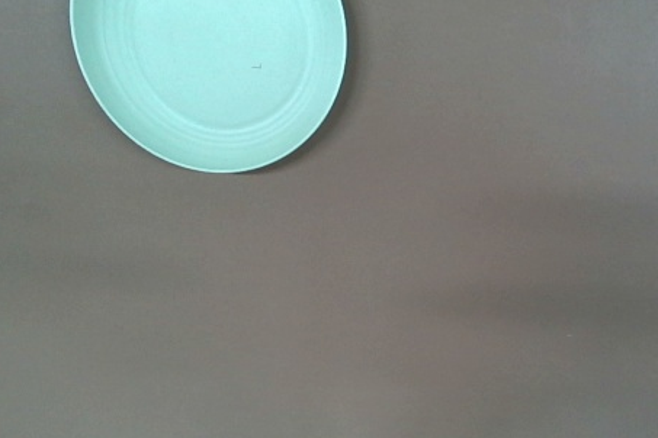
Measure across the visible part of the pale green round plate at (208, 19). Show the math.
Real size ≈ 22.6 cm
Opposite edges: (73, 39), (346, 39)
Size in pixels = 346 - 73 = 273 px
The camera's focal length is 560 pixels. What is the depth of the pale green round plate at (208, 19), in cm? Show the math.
Distance = focal length × real size / size in pixels = 560 × 22.6 / 273 = 46.4 cm
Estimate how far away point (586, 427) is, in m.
0.636
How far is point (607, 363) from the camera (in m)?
0.608
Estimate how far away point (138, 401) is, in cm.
61.3
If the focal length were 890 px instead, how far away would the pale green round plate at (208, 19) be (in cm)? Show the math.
Distance = focal length × real size / size in pixels = 890 × 22.6 / 273 = 73.7 cm
